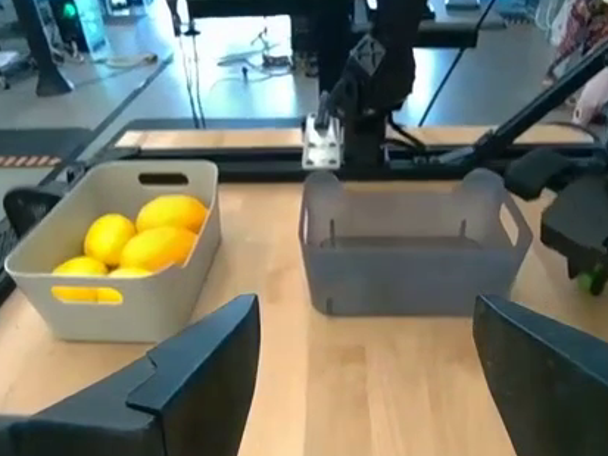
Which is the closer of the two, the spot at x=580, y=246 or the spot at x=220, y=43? spot at x=580, y=246
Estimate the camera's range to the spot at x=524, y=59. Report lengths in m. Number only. 3.479
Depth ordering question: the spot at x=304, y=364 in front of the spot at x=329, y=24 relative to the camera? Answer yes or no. yes
